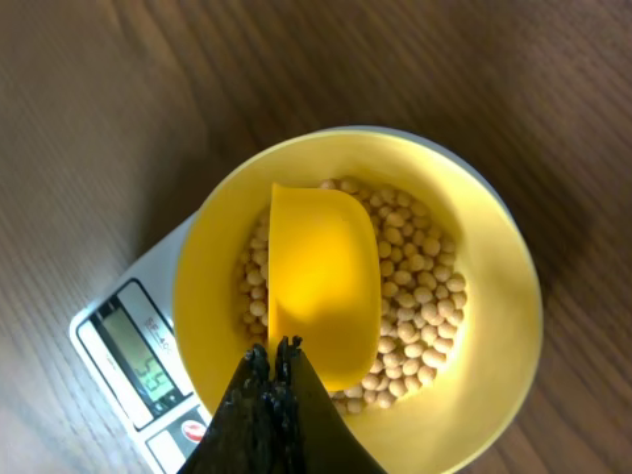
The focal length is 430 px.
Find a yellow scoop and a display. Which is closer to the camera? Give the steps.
Yellow scoop: pixel (324, 281), depth ≈ 10.9 cm
Display: pixel (152, 375), depth ≈ 22.9 cm
Comparison: 10.9 < 22.9
Answer: yellow scoop
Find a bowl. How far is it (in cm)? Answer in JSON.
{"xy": [424, 436], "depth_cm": 14.8}
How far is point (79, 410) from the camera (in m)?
0.261
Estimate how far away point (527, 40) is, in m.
0.204
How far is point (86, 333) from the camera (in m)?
0.241
